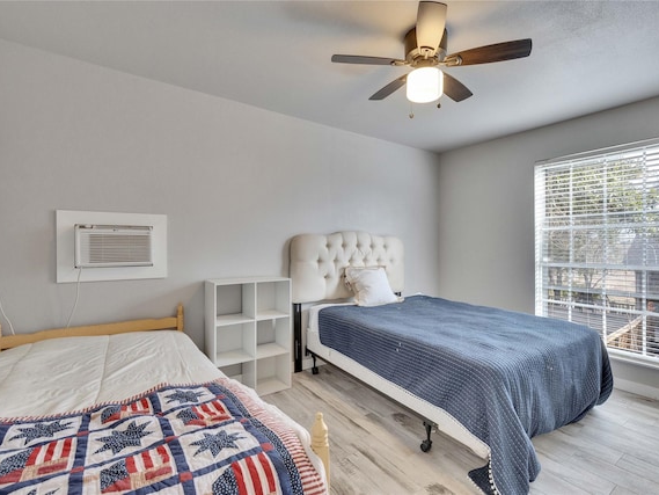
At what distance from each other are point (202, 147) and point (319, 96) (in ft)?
3.40

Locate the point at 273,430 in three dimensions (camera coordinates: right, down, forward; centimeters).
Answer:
(-18, 60, 109)

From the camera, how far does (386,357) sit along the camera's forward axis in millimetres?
2259

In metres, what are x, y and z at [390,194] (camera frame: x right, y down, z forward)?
(0.74, -0.64, 3.93)

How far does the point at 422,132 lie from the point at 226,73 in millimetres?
2095

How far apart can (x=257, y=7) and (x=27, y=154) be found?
1.70 metres

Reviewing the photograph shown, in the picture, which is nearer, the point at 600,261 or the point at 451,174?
the point at 600,261

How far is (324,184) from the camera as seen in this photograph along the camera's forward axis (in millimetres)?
3402

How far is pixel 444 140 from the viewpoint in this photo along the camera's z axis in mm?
3828

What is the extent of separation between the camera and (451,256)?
424cm

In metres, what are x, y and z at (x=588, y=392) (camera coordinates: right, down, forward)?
(1.75, 0.97, 2.16)

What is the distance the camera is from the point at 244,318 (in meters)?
2.72

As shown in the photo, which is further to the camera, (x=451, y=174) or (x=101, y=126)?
(x=451, y=174)

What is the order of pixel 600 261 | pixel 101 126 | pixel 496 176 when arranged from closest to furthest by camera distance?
pixel 101 126 < pixel 600 261 < pixel 496 176

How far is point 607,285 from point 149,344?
3704 millimetres

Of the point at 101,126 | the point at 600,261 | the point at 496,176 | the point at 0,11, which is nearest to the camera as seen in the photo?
the point at 0,11

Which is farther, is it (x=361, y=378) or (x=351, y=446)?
(x=361, y=378)

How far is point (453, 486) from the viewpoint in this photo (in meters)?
1.69

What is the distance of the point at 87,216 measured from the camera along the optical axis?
89.7 inches

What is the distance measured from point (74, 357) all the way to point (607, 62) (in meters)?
3.63

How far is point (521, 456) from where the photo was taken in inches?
60.9

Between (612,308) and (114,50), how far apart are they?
4.35 meters

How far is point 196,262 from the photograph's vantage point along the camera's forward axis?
269 centimetres
